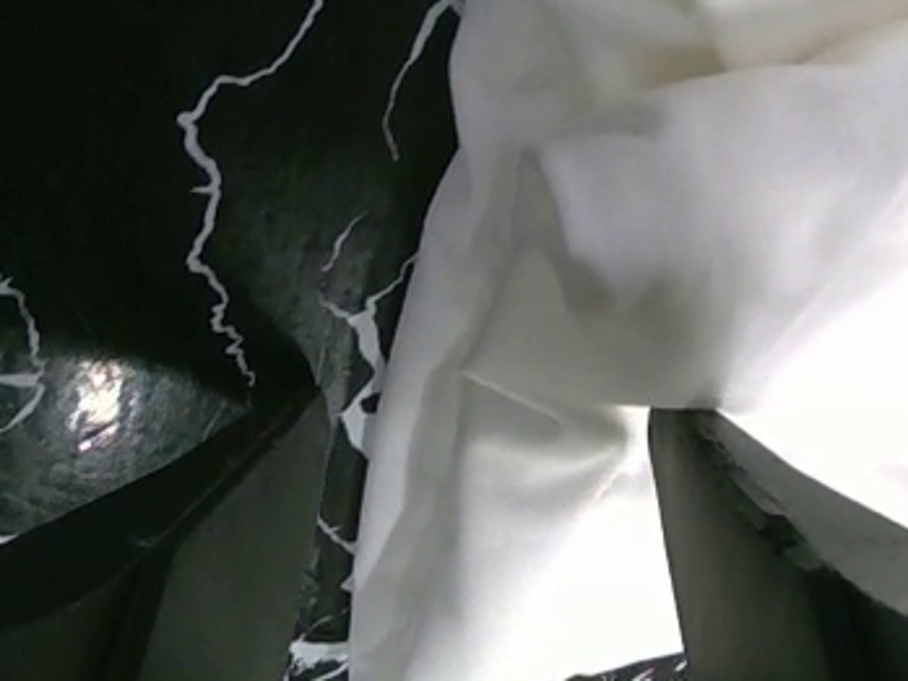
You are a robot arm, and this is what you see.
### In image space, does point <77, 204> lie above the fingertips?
Yes.

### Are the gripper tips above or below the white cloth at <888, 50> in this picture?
Below.

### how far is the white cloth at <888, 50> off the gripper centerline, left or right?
43 millimetres right.

